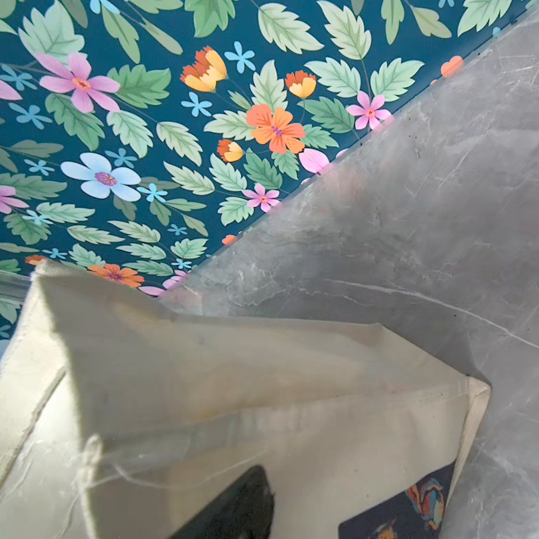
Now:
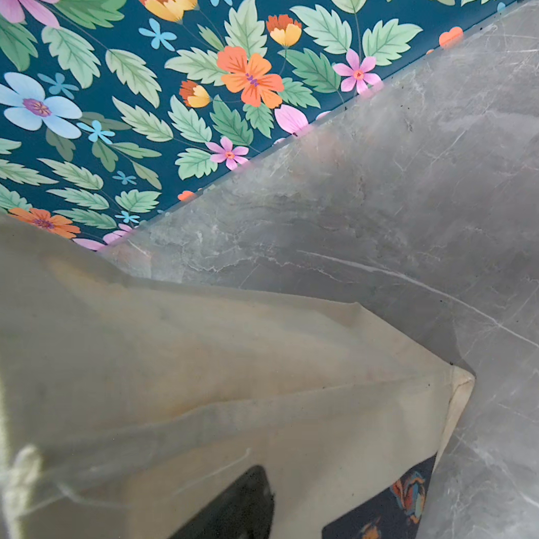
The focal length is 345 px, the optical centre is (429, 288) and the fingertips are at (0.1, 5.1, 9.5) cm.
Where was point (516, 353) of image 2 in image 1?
[528, 360]
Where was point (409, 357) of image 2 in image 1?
[426, 371]
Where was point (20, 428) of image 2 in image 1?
[89, 424]
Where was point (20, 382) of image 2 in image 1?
[90, 390]
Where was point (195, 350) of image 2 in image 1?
[225, 366]
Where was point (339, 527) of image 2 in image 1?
[354, 525]
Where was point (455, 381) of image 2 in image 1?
[471, 391]
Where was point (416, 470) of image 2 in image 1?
[432, 477]
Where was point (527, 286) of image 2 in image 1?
[535, 294]
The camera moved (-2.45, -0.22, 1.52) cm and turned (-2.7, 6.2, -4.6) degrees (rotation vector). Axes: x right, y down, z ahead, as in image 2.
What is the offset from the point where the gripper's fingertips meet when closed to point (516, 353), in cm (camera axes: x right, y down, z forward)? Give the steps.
In image 1: (528, 360)
Lens distortion: small
With the camera's turn undone = (528, 360) rotated by (2.7, -6.2, 4.6) degrees = (483, 348)
Parallax in x = 483 - 516 = -33 px
Pixels from centre = 483 - 429 = 54 px
Depth = (focal length * move right - pixels from centre * move ahead) / parallax = (345 * (-2.45) - 54 * 1.52) / (-33) = (-845.25 - 82.08) / (-33) = -927.33 / (-33) = 28.1 cm
Right of the camera ≈ 7.1 cm
Down from the camera ≈ 4.9 cm
From the fingertips = (right, down, depth) - fingertips = (7.1, 4.9, 28.1) - (0.1, 5.1, 9.5) = (7.0, -0.2, 18.6) cm
Would the fingertips close on that exact spot? no
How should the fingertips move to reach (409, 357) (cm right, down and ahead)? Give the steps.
In image 1: (426, 371)
Lens distortion: small
With the camera's turn undone = (426, 371) rotated by (2.7, -6.2, 4.6) degrees = (383, 353)
Parallax in x = 383 - 409 = -26 px
Pixels from centre = 383 - 429 = -46 px
Depth = (focal length * move right - pixels from centre * move ahead) / parallax = (345 * (-2.45) - (-46) * 1.52) / (-26) = (-845.25 - (-69.92)) / (-26) = -775.33 / (-26) = 29.8 cm
Right of the camera ≈ -1.7 cm
Down from the camera ≈ 5.6 cm
From the fingertips = (right, down, depth) - fingertips = (-1.7, 5.6, 29.8) - (0.1, 5.1, 9.5) = (-1.8, 0.5, 20.3) cm
Would the fingertips close on that exact spot? no
